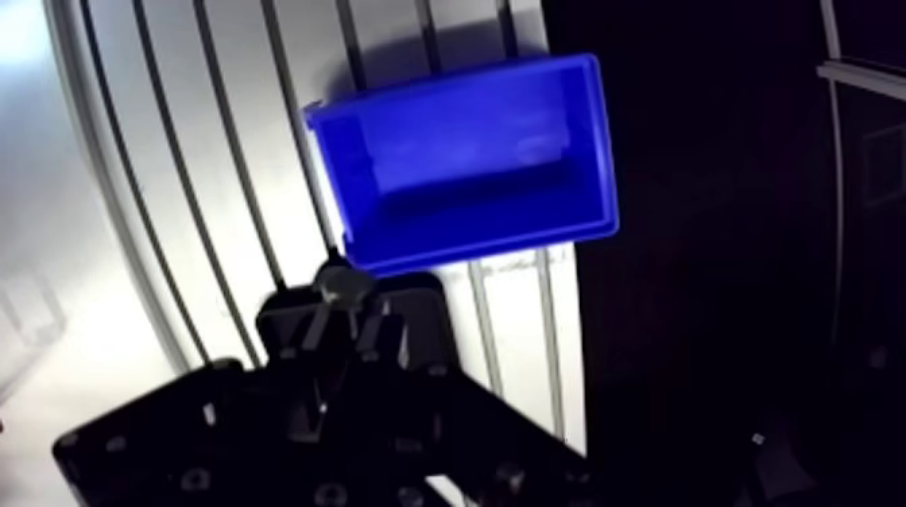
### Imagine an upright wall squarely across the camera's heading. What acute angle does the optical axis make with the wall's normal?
~67 deg

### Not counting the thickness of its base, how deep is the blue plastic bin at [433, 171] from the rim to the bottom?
~7.3cm

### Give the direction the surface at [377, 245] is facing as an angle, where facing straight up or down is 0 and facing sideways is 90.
~80 deg

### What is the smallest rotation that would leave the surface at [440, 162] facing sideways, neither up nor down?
~89 deg

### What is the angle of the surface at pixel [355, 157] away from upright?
~29 deg

